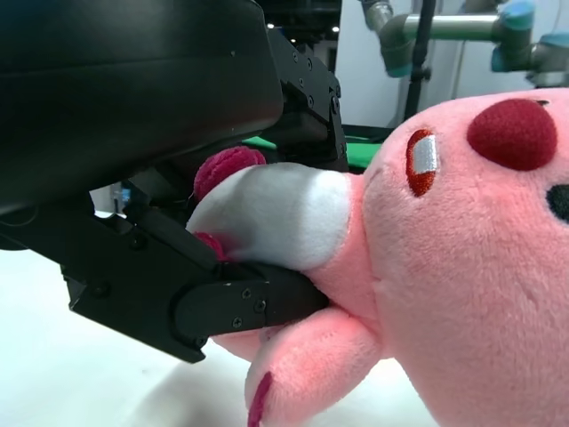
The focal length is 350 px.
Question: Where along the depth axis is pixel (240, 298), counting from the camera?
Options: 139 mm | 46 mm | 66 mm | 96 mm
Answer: 96 mm

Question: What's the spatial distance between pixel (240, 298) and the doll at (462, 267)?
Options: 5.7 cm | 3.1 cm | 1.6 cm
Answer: 5.7 cm

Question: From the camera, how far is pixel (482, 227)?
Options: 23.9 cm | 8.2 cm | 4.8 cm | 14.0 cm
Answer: 8.2 cm

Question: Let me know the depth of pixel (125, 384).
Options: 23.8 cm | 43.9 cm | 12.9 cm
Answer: 23.8 cm

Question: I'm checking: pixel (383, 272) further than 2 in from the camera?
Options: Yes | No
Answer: Yes

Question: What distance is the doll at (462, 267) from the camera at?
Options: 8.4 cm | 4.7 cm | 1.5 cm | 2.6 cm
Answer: 8.4 cm

